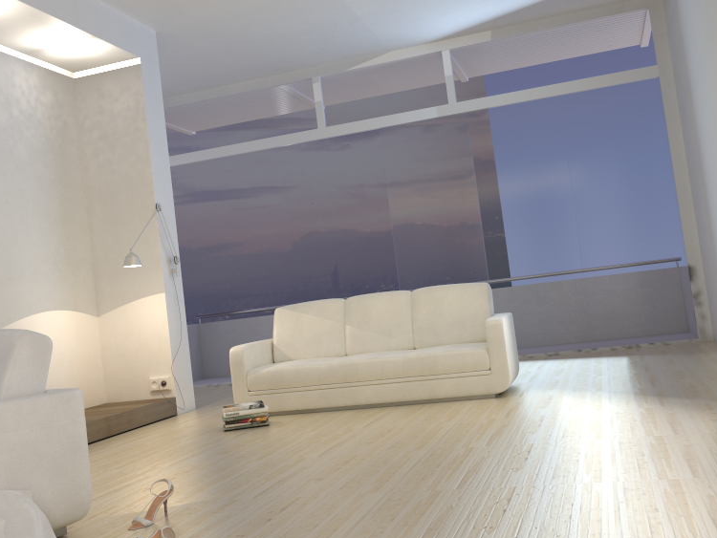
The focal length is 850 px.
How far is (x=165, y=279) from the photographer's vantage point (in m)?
7.53

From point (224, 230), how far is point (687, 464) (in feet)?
37.9

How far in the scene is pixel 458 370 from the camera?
619 cm

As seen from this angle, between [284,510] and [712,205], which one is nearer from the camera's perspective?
[284,510]

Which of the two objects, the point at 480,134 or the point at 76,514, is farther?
the point at 480,134

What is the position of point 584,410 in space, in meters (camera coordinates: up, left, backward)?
(-0.84, -1.34, -5.12)

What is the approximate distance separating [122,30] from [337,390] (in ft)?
12.1

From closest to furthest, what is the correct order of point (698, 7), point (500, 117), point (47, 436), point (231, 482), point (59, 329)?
point (47, 436), point (231, 482), point (698, 7), point (59, 329), point (500, 117)

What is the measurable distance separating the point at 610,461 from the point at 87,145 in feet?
18.8

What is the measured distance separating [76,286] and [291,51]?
3.50 m

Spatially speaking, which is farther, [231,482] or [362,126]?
[362,126]

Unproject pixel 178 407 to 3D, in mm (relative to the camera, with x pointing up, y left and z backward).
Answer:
(-1215, 1581, -7413)

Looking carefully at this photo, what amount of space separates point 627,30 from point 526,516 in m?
7.99

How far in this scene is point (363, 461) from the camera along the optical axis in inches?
169

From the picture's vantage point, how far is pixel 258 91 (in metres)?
10.2

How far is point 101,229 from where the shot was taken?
766 cm

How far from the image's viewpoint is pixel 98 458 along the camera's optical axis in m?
5.42

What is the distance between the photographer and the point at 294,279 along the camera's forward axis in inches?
581

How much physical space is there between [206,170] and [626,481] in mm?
11827

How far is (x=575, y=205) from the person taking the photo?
9.06 meters

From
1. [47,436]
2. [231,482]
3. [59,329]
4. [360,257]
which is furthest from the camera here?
[360,257]

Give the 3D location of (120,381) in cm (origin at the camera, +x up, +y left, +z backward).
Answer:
(-102, 214, -760)

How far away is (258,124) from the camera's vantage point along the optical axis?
1517cm
